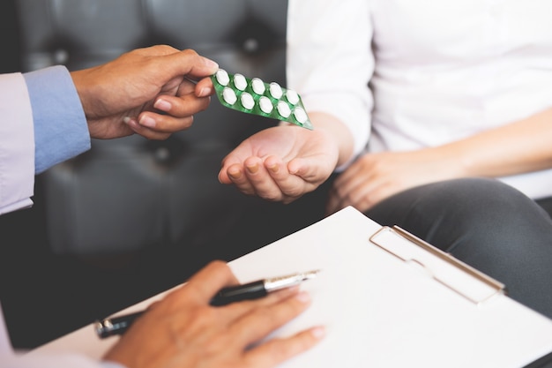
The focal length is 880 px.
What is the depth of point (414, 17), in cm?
83.0
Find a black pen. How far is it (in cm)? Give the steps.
Position in the image: (217, 300)
Endpoints: (95, 328), (317, 272)
Apparent size = √((317 - 95)² + (328 - 272)²) = 229 px
Physical size ≈ 15.3 cm
Depth = focal length · physical size / apparent size = 880 · 15.3 / 229 = 58.8 cm
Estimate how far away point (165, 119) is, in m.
0.76
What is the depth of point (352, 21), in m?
0.86
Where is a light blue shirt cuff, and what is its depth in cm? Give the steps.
Position in the image: (55, 117)
Endpoints: (49, 67), (61, 161)
Apparent size = √((61 - 49)² + (161 - 67)²) = 95 px
Physical size ≈ 8.0 cm
Depth = focal length · physical size / apparent size = 880 · 8.0 / 95 = 74.1 cm
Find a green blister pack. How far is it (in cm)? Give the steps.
Position in the image: (259, 98)
Endpoints: (211, 78), (308, 116)
Apparent size = √((308 - 211)² + (116 - 78)²) = 104 px
Physical size ≈ 8.3 cm
Depth = focal length · physical size / apparent size = 880 · 8.3 / 104 = 70.2 cm
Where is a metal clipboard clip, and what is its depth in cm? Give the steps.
Position in the image: (438, 265)
Endpoints: (376, 231), (503, 293)
Apparent size = √((503 - 376)² + (293 - 231)²) = 141 px
Physical size ≈ 9.8 cm
Depth = focal length · physical size / apparent size = 880 · 9.8 / 141 = 61.2 cm
